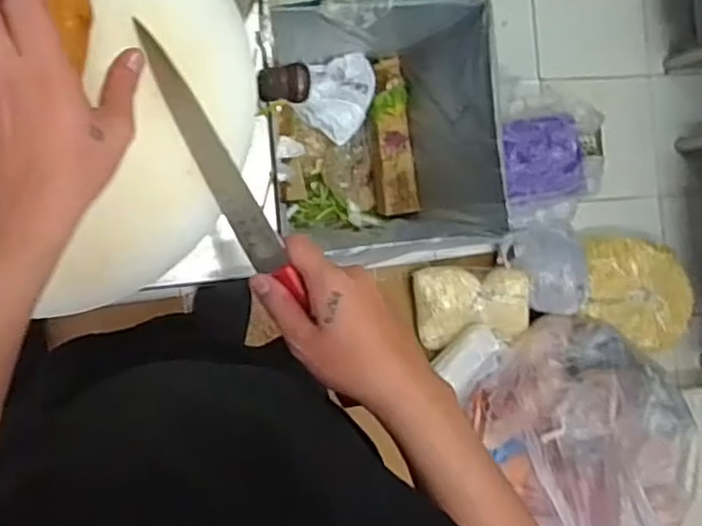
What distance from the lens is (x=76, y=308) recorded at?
50.5cm

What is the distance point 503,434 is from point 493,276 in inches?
13.20

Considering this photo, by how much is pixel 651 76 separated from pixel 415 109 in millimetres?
950

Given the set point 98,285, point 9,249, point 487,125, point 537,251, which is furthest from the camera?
point 537,251

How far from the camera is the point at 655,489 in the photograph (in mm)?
1677

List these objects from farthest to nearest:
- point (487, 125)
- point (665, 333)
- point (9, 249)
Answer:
point (665, 333) > point (487, 125) > point (9, 249)

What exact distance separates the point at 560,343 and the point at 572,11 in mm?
832

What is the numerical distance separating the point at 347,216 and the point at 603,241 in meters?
0.73

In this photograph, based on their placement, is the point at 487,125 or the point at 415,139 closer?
the point at 487,125

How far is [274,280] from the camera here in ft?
1.72

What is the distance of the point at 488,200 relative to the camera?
104.6 centimetres

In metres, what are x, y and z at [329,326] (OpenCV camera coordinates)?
(-0.018, 0.043, 0.491)

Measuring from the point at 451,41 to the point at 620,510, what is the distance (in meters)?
1.02

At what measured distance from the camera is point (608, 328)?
64.96 inches

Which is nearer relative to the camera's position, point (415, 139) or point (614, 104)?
point (415, 139)

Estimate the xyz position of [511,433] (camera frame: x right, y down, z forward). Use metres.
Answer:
(0.325, 0.355, 1.562)

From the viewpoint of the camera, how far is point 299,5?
91.7 cm

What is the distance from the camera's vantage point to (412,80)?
120.1cm

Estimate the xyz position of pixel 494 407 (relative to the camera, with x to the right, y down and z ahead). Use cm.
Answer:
(28.9, 29.8, 154.2)

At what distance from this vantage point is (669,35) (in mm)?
1865

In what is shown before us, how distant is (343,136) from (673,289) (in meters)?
0.93

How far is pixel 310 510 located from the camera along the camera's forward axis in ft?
1.16
